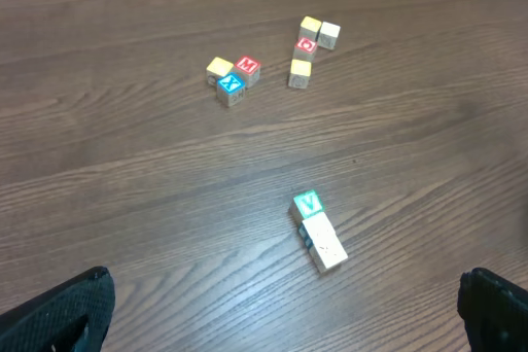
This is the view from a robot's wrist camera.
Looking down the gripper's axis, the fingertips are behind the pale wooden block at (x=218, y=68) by 0.428 metres.
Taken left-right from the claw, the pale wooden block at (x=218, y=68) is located 0.095 metres left.
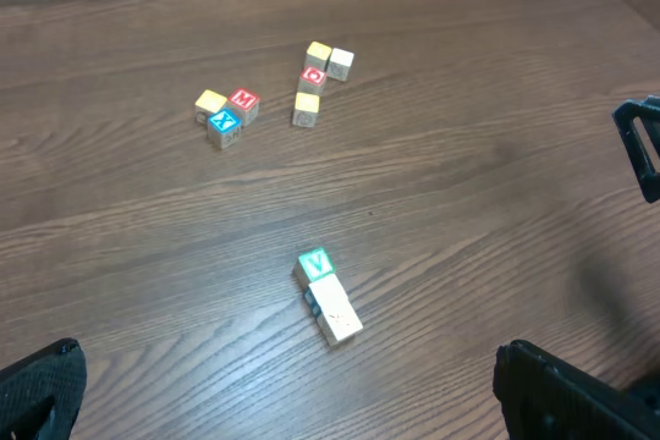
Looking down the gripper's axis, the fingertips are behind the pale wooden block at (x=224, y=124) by 0.404 metres.
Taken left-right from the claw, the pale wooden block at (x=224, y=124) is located 0.075 metres left.
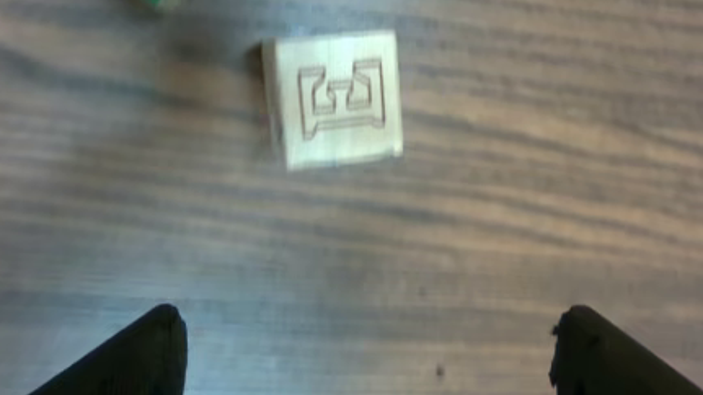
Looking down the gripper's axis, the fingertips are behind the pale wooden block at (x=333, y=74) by 0.049 metres.
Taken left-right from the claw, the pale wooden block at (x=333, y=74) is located 0.007 metres left.
